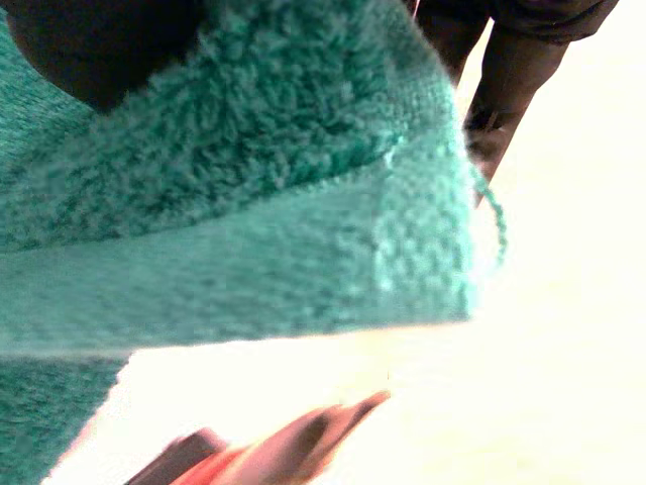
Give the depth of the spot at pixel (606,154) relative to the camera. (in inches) 18.7 inches, roughly.
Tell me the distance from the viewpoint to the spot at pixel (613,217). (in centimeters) Looks like 47.8 centimeters.
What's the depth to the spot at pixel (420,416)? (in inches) It's 21.7 inches away.
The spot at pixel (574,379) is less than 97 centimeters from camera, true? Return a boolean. true
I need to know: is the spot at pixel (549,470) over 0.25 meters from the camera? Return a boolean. true
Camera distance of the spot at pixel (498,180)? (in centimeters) I'd estimate 50.8 centimeters.
